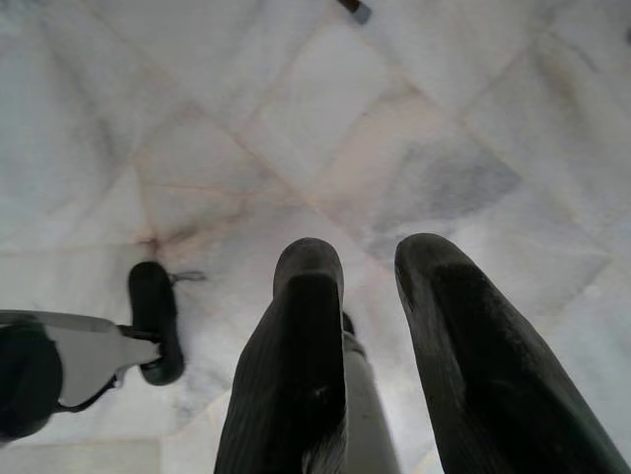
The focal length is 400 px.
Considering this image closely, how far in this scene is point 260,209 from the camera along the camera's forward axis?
652 mm

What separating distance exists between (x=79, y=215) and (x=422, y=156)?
58.6cm

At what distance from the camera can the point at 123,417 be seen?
65.2 cm

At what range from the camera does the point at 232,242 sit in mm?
651

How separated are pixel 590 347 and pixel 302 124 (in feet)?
1.909

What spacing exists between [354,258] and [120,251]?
0.392 metres

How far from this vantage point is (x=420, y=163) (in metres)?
0.641

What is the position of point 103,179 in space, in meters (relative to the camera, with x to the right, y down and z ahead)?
(-0.358, -0.088, 0.668)

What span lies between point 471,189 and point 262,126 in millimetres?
359

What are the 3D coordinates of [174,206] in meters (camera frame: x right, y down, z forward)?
(-0.233, -0.041, 0.659)

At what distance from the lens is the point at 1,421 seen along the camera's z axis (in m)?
0.281

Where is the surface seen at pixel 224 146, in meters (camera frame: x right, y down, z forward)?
(-0.149, -0.142, 0.661)

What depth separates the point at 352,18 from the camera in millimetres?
662

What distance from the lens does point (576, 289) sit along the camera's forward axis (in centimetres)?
61.8

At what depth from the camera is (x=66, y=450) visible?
65.7 centimetres

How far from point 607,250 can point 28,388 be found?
0.763m

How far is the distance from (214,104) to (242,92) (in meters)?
0.051

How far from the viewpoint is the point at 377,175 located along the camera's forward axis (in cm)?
64.4
